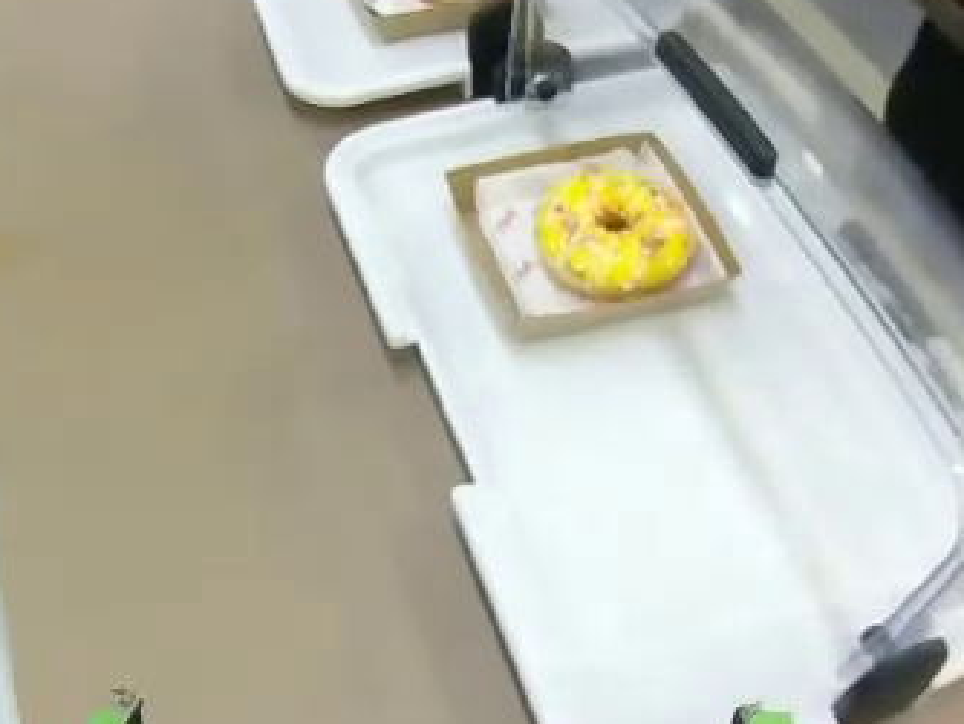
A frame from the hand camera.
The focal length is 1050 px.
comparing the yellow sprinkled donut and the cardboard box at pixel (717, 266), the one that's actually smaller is the yellow sprinkled donut.
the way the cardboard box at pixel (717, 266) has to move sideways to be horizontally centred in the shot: left.
